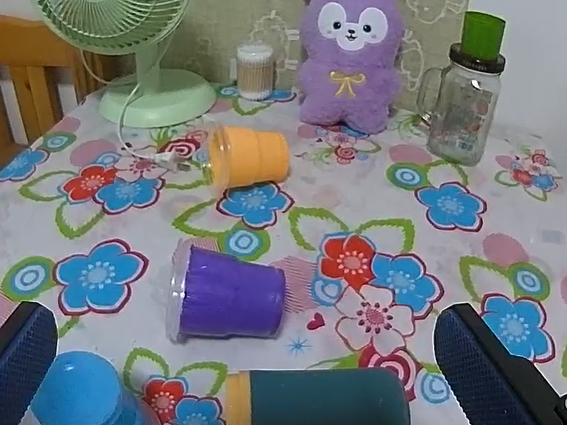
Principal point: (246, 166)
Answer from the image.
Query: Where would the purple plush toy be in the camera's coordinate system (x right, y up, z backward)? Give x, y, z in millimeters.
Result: (133, 164, -558)
